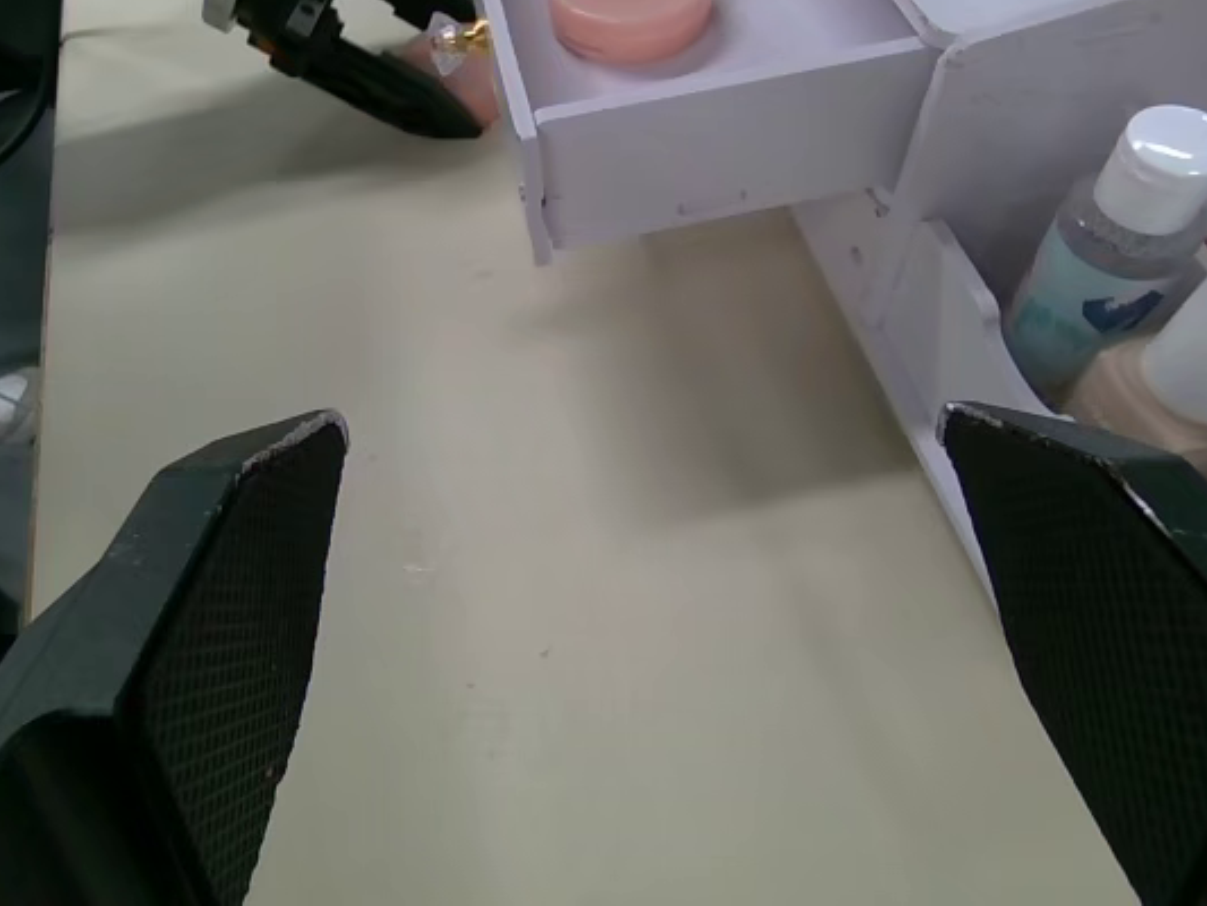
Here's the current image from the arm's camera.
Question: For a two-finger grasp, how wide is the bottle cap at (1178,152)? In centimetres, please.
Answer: 2.1 centimetres.

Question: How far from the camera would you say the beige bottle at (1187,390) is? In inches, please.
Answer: 7.7 inches.

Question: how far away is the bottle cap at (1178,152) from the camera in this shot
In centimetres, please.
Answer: 19.2 centimetres.

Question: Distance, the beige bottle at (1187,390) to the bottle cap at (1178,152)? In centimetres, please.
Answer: 5.2 centimetres.

